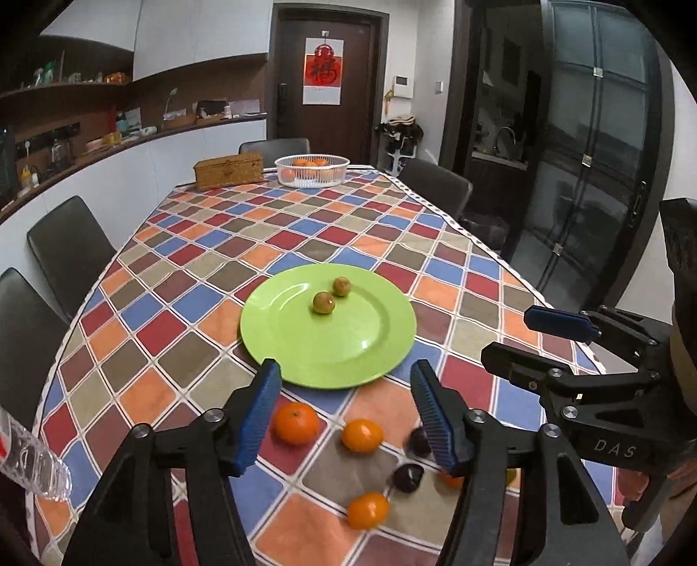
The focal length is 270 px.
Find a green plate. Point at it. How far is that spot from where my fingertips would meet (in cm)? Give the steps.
Where the fingertips would meet: at (345, 365), depth ≈ 13.1 cm
Green plate: at (366, 348), depth ≈ 30.9 cm
Ahead = object depth - fingertip depth = 30.9 - 13.1 = 17.8 cm
Right of the fingertips ≈ 2.5 cm
Down from the fingertips ≈ 2.7 cm
Total distance = sqrt(ahead^2 + right^2 + down^2) = sqrt(17.8^2 + 2.5^2 + 2.7^2) = 18.2 cm
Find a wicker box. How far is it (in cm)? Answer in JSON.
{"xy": [229, 170], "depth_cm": 79.9}
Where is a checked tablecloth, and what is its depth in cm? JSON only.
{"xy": [196, 314], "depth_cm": 34.2}
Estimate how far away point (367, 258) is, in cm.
47.6
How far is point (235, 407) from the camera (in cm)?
8.5
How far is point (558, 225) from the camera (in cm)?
101.8
